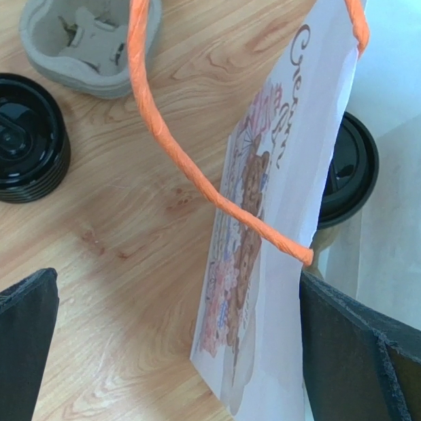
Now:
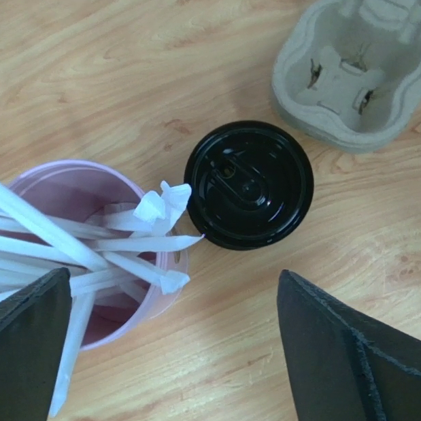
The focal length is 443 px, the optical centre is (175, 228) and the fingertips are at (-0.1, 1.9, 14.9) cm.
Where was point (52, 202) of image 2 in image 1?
out of view
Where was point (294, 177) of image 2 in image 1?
[48, 122]
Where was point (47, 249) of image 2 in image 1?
out of view
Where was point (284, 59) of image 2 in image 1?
[28, 16]
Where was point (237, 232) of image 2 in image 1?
[1, 178]
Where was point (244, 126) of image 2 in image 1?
out of view
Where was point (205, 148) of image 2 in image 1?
out of view
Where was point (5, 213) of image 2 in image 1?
out of view
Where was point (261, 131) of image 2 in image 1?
[9, 82]
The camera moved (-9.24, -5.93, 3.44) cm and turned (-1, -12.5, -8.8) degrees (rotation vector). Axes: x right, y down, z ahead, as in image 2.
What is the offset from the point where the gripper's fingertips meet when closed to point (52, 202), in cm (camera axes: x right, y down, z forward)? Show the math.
Same point in image 1: out of view, so can't triangulate
Estimated depth ≈ 28.7 cm
Right of the camera = (x - centre x) × depth / focal length = (52 - 175) × 28.7 / 443 = -8.0 cm
Down from the camera = (y - centre y) × depth / focal length = (202 - 228) × 28.7 / 443 = -1.7 cm
Offset = (right, down, depth) - fingertips = (-8.0, -1.7, 28.7) - (-0.1, 1.9, 14.9) = (-7.9, -3.6, 13.8) cm
Between the fingers? no
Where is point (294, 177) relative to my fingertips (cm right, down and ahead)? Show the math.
Same point in image 1: (48, 122)
Lens distortion: small
With the camera's turn undone = (48, 122) rotated by (1, 12.5, 8.8) degrees = (165, 107)
Parallax in x = 165 - 294 = -129 px
Pixels from centre = 165 - 175 = -10 px
Depth = (focal length × move right - pixels from centre × move ahead) / parallax = (443 × (-9.24) - (-10) × 3.44) / (-129) = (-4093.32 - (-34.4)) / (-129) = -4058.92 / (-129) = 31.5 cm
Right of the camera = (x - centre x) × depth / focal length = (294 - 175) × 31.5 / 443 = 8.5 cm
Down from the camera = (y - centre y) × depth / focal length = (177 - 228) × 31.5 / 443 = -3.6 cm
Offset = (right, down, depth) - fingertips = (8.5, -3.6, 31.5) - (-0.1, 1.9, 14.9) = (8.6, -5.5, 16.6) cm
Between the fingers? no
